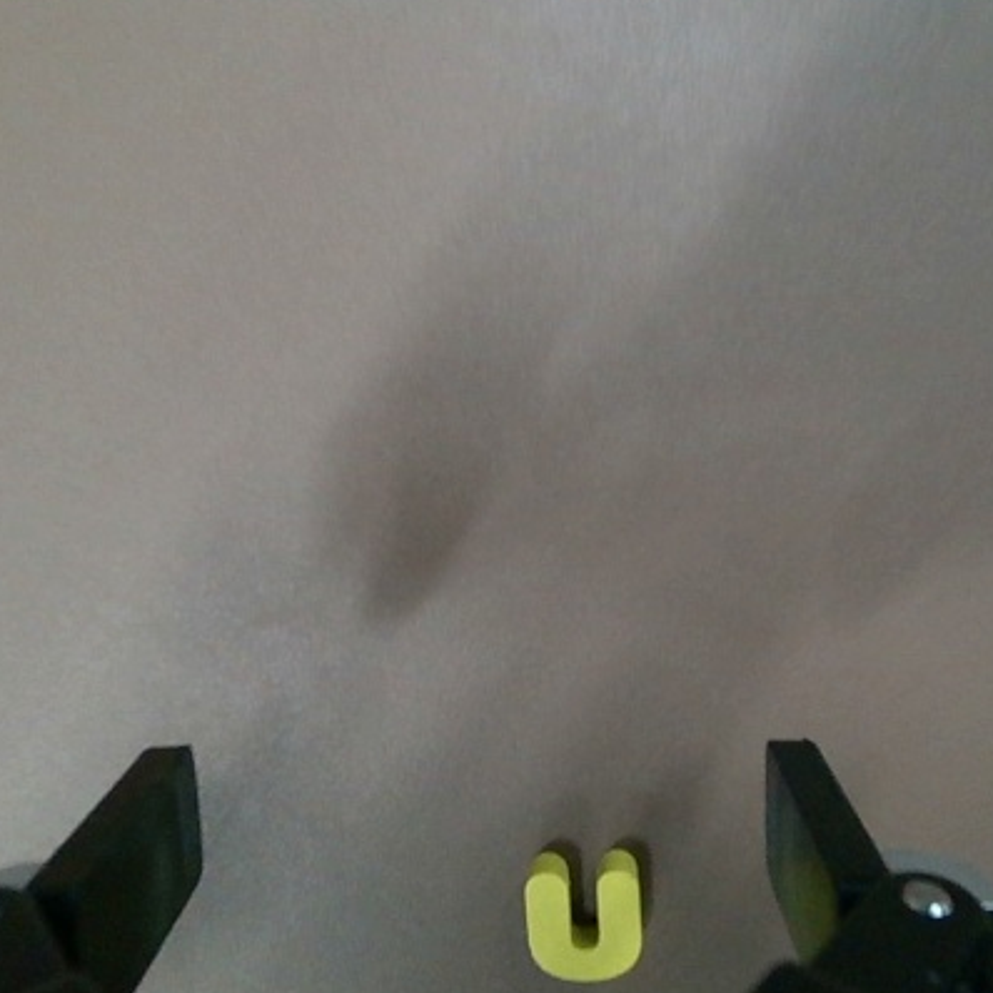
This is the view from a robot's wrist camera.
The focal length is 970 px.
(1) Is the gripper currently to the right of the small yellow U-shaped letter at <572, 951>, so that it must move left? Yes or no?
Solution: no
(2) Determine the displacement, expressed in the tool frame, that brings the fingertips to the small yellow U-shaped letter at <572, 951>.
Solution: 0.6 inches to the right, then 2.1 inches down, then 1.0 inches forward
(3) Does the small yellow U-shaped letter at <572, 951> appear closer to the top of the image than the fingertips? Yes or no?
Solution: no
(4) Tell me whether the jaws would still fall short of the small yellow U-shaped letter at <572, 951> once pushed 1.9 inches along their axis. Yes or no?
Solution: no
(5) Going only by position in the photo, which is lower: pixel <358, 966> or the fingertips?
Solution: pixel <358, 966>
